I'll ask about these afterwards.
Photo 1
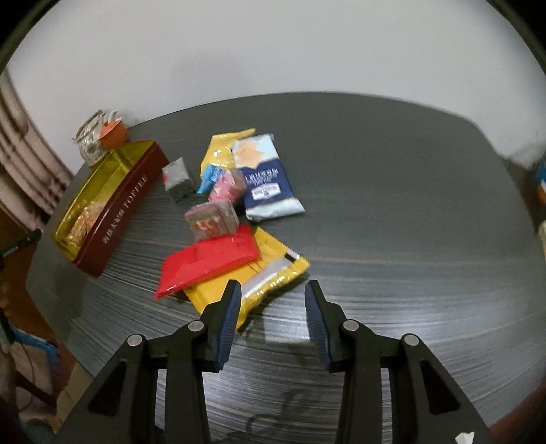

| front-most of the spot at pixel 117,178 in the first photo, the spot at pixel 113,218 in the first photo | the spot at pixel 113,218 in the first photo |
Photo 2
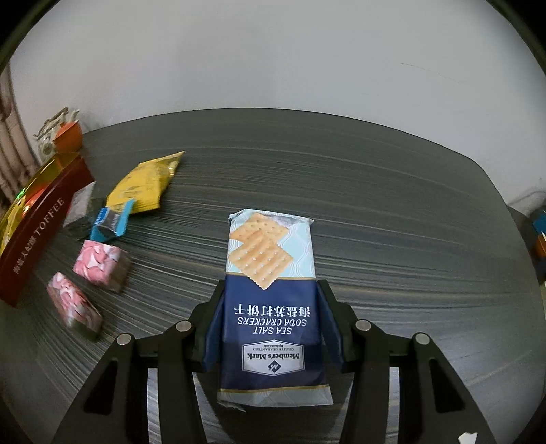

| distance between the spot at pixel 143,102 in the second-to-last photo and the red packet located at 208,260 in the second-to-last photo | 21.8 inches |
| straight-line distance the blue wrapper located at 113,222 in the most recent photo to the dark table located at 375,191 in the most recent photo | 9.7 inches |
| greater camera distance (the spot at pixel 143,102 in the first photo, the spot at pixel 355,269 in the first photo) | the spot at pixel 143,102 in the first photo |
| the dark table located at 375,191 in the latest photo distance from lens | 7.4 inches |
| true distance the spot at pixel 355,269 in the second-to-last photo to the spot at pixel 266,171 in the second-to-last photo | 5.5 inches |
